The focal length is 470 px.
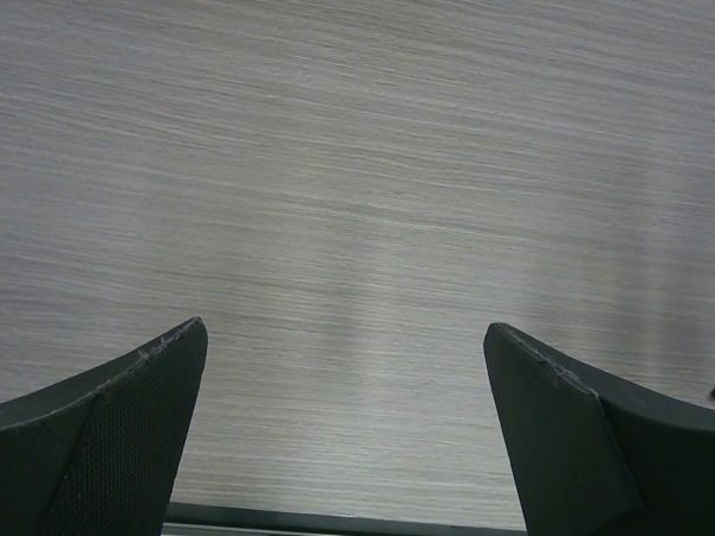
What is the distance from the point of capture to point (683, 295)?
38.5 cm

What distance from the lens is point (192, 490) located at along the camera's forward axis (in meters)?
0.322

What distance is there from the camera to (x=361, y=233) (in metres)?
0.359

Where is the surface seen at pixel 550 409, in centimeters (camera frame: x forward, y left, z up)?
(10.4, -4.3, -3.2)

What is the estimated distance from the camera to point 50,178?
0.337m

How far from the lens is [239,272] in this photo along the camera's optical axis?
0.344m

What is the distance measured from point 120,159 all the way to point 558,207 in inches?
13.50

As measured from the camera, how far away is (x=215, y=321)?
338 millimetres

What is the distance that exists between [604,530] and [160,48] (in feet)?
1.319

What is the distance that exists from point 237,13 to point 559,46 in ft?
0.890

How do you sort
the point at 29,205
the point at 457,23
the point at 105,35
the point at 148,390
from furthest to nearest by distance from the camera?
1. the point at 457,23
2. the point at 105,35
3. the point at 29,205
4. the point at 148,390

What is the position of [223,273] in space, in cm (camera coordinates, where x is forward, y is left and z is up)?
(34.3, 9.8, -0.4)

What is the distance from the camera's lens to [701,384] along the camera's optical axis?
1.237 ft

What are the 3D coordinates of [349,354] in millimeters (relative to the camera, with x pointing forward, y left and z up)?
(346, 6, -65)

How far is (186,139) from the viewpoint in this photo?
352 millimetres

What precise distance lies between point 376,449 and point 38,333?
252mm

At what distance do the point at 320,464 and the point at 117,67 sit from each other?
1.090 feet

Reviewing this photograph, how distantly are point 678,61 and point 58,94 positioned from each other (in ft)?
1.690

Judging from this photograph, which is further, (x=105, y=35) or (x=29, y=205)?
(x=105, y=35)

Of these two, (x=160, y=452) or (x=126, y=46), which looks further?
(x=126, y=46)

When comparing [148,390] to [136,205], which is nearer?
[148,390]

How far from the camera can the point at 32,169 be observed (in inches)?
13.23

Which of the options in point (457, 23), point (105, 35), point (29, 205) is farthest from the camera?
point (457, 23)
